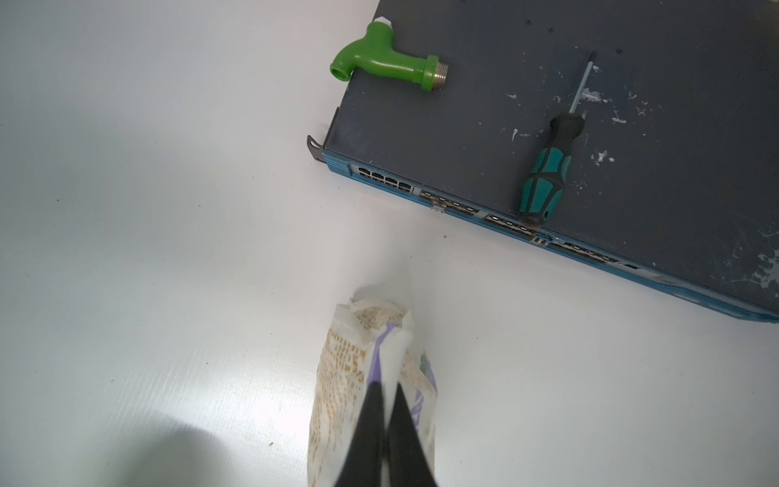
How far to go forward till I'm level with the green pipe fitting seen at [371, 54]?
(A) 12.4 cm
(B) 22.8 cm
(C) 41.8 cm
B
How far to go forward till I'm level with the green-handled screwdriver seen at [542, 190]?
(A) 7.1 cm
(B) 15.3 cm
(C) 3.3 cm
B
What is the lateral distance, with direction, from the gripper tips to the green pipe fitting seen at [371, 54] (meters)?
left 0.013 m
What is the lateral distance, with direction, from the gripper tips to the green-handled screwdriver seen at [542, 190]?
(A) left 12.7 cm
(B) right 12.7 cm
B
